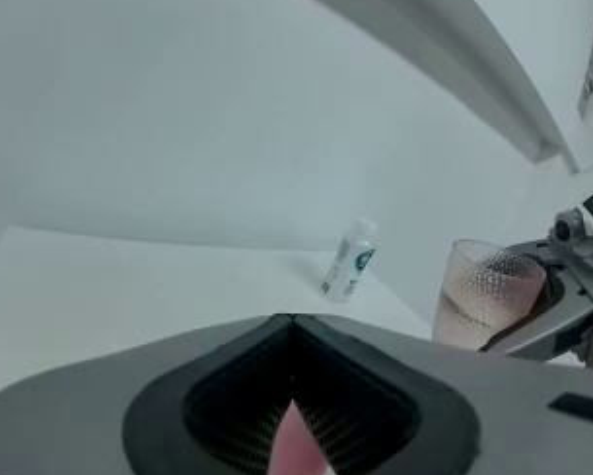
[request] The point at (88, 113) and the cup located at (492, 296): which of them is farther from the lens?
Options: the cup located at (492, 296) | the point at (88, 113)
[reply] the point at (88, 113)
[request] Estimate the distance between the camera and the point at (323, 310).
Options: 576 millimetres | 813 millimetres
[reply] 576 millimetres
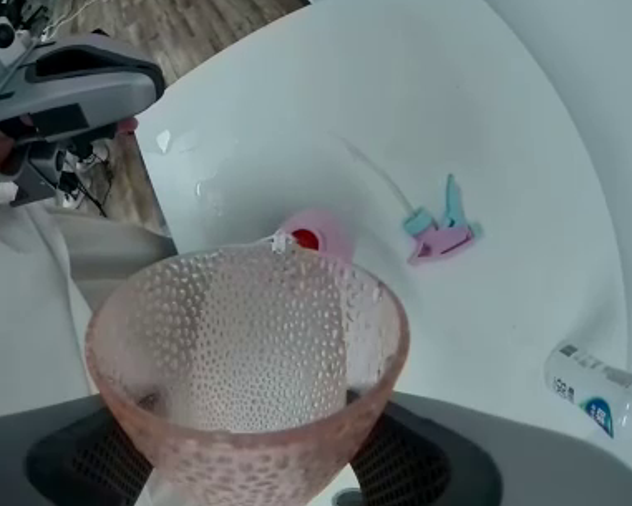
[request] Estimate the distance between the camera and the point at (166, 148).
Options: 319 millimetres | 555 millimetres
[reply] 319 millimetres
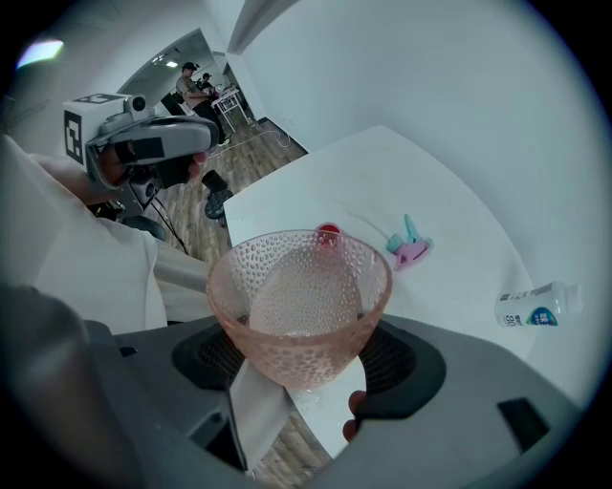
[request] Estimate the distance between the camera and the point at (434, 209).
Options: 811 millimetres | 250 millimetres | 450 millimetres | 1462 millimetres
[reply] 250 millimetres
